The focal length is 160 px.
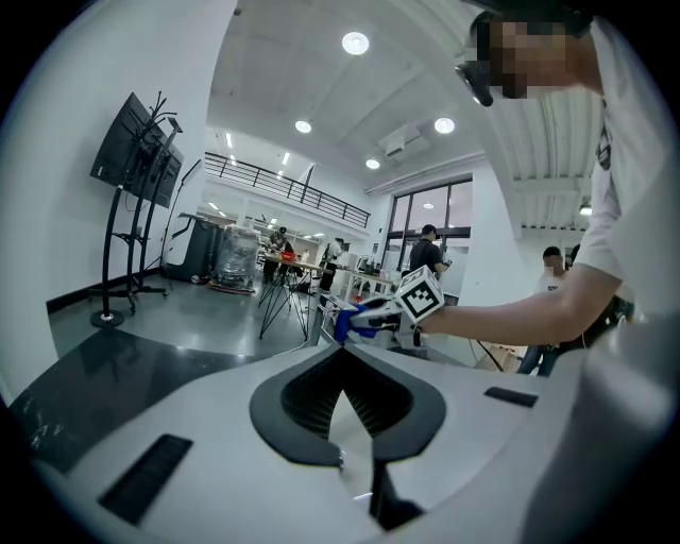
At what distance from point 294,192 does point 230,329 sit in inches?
239.13

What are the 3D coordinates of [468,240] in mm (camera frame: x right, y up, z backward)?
(3833, 836, -4058)

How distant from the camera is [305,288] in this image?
3689 millimetres

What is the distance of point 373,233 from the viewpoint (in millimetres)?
7429

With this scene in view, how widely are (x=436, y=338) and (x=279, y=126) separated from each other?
7.701 m

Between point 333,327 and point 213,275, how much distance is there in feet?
9.173

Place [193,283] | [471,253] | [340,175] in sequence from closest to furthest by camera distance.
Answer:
[193,283], [471,253], [340,175]

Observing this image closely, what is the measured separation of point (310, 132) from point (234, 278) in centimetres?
601.6

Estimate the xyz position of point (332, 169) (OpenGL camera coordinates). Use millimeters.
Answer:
(-368, 4218, -6193)

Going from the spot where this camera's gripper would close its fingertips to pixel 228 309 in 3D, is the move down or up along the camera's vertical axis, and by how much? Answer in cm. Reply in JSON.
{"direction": "down", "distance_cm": 43.7}

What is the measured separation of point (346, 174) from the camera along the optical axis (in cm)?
652.8

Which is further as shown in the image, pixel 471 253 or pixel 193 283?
pixel 471 253

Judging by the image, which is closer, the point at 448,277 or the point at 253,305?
the point at 253,305

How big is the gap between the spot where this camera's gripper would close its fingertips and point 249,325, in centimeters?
174.5

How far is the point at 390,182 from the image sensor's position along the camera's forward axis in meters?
6.105

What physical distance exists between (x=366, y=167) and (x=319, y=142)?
2300 millimetres

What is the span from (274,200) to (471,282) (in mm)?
6726

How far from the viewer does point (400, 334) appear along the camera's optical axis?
294 millimetres

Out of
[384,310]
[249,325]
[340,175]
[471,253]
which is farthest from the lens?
[340,175]

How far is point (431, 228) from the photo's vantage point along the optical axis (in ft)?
5.959

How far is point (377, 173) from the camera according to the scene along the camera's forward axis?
6.675 m

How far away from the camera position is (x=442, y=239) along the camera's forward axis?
15.609ft

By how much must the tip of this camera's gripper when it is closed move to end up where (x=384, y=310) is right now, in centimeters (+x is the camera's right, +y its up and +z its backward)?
(7.8, -3.1, -19.5)

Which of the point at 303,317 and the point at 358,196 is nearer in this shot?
the point at 303,317

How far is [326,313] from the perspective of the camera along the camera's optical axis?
0.324 m

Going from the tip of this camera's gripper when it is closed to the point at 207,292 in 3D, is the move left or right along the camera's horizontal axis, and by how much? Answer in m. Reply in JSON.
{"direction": "left", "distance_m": 1.889}

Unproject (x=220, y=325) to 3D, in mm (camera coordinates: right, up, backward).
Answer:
(-1139, -545, -1266)
